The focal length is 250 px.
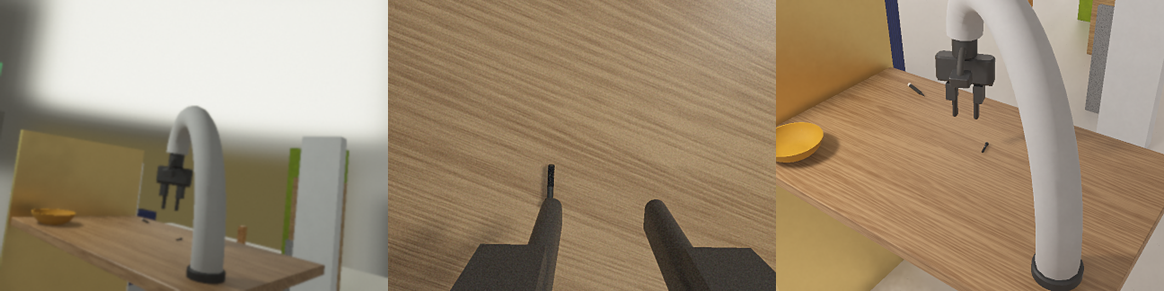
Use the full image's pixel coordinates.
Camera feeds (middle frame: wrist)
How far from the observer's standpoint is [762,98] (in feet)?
0.688

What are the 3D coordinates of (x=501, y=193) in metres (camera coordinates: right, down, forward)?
(-0.073, 0.044, 0.228)

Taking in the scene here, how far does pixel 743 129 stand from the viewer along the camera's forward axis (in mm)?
215

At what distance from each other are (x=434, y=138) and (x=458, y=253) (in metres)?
0.114

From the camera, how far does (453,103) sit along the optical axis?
0.210 m

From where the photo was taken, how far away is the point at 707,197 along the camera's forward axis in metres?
0.229

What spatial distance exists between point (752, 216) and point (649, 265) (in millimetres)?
108

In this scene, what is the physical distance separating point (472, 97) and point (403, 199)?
117 millimetres

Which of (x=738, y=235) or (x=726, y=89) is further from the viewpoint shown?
(x=738, y=235)

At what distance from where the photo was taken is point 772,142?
21.8 centimetres

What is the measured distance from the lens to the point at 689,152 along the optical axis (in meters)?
0.220

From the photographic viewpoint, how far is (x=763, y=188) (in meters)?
0.227

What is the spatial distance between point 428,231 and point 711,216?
10.51 inches

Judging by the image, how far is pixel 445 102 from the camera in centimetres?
21.0

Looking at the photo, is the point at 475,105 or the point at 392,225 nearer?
the point at 475,105

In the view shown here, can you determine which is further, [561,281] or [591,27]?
[561,281]

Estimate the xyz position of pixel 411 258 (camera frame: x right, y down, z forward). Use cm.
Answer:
(-16.6, 11.0, 24.2)
